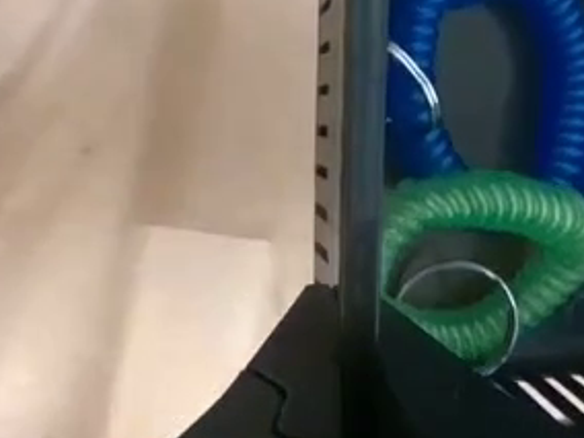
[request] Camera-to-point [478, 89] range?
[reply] 17.3 cm
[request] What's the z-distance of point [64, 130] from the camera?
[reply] 17.8 cm
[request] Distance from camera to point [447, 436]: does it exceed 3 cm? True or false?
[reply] true
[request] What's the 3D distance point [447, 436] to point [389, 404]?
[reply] 1.2 cm
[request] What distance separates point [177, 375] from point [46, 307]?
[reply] 4.6 cm
